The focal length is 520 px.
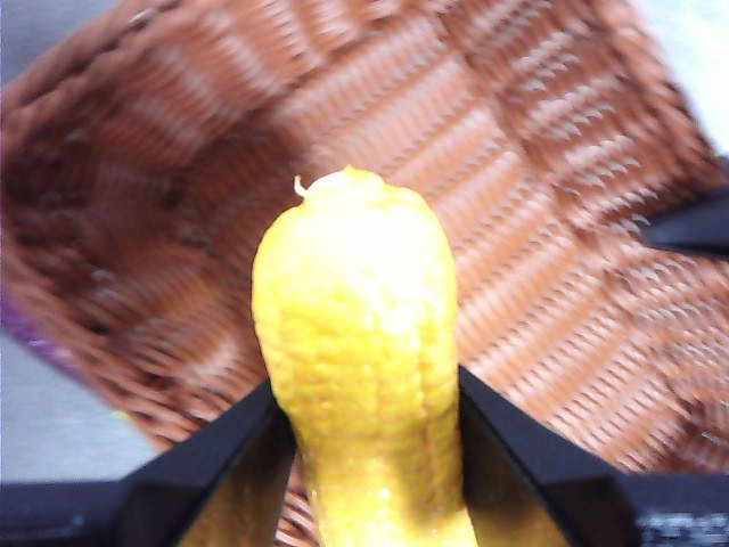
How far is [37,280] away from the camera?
6.78 inches

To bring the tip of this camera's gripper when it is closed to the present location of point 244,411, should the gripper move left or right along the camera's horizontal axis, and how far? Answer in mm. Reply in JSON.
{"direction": "left", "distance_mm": 30}

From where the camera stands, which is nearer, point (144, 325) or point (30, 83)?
point (30, 83)

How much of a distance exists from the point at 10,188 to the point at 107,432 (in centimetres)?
13.4

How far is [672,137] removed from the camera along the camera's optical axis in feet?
0.693

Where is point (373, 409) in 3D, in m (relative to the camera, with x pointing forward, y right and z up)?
(0.113, 0.000, -0.030)

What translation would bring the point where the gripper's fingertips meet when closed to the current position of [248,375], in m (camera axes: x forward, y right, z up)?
(0.097, -0.055, -0.018)

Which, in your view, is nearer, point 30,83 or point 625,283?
point 30,83

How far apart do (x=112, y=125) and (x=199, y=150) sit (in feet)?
0.121

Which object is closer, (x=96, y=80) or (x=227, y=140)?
(x=96, y=80)

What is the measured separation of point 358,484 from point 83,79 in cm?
15.2

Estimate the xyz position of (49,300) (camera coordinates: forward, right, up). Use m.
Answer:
(0.174, -0.108, -0.009)

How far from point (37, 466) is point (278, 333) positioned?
7.98 inches

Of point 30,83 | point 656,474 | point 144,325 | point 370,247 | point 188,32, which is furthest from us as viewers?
point 144,325

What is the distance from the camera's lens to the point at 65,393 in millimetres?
248

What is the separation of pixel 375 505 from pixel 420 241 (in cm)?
6.3

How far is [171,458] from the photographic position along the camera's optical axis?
0.090m

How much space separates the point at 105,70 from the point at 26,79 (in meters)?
0.023

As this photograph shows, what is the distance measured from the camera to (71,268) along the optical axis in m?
0.185

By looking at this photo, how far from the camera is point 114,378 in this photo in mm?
180

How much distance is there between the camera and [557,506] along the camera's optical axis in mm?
95

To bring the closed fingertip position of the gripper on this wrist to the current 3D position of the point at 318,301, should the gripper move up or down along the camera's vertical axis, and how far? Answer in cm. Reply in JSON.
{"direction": "up", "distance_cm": 2.1}

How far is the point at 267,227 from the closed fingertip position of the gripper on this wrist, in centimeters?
11.5

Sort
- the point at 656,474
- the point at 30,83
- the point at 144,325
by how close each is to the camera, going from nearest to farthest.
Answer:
the point at 656,474 → the point at 30,83 → the point at 144,325

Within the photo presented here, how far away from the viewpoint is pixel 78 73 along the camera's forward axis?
16.7 centimetres

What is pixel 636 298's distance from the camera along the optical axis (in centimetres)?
25.6

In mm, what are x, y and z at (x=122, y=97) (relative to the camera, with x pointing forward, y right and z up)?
(184, -88, 62)
